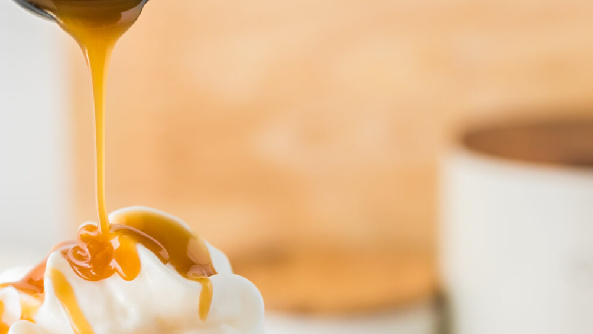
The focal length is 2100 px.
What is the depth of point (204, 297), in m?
0.470
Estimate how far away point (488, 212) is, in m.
0.744
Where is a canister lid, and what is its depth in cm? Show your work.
Location: (341, 279)
Edge pixels: (239, 272), (437, 279)
Size in the image = sqrt((437 - 239)^2 + (279 - 272)^2) = 198 px
Actual size: about 7.3 cm
Distance = focal length * actual size / size in the image = 2100 * 7.3 / 198 = 77.4 cm
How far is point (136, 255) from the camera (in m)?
0.470
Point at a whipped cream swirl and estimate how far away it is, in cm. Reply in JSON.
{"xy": [118, 331], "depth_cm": 46.5}
